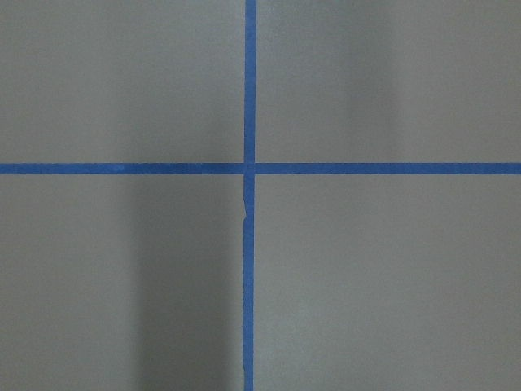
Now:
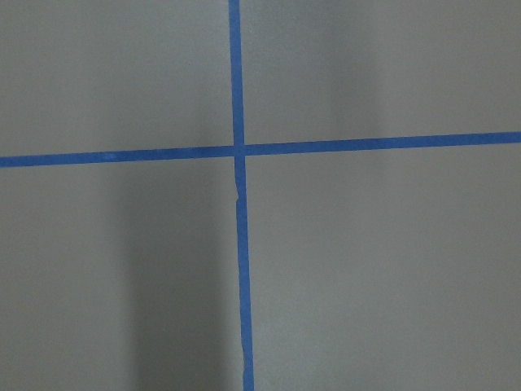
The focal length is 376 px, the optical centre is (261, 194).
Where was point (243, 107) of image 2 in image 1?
[255, 124]
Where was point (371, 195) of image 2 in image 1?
[380, 220]
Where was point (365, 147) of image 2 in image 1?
[377, 172]
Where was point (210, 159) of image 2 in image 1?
[219, 175]
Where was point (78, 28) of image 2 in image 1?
[92, 37]
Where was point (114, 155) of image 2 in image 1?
[123, 167]
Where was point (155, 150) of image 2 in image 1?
[164, 164]
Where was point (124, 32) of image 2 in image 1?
[139, 42]
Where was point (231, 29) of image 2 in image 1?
[247, 45]
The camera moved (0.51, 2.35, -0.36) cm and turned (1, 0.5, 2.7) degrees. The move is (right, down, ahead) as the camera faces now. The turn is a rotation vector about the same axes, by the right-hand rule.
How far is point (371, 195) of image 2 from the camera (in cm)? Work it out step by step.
Match in image 1: (380, 220)
Lens distortion: small
Without the rotation = (380, 220) rotated by (-1, -0.5, -2.7) degrees = (378, 221)
Disparity in y = 221 − 195 = 26 px
Pixels from centre = 221 − 194 = 27 px
Depth = (focal length × move down − pixels from centre × move ahead) / disparity = (376 × 2.35 − 27 × (-0.36)) / 26 = (883.6 − (-9.72)) / 26 = 893.32 / 26 = 34.4 cm
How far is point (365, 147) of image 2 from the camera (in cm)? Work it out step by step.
Match in image 1: (377, 172)
Lens distortion: small
Without the rotation = (377, 172) rotated by (-1, -0.5, -2.7) degrees = (372, 173)
Disparity in y = 173 − 147 = 26 px
Pixels from centre = 173 − 194 = -21 px
Depth = (focal length × move down − pixels from centre × move ahead) / disparity = (376 × 2.35 − (-21) × (-0.36)) / 26 = (883.6 − 7.56) / 26 = 876.04 / 26 = 33.7 cm
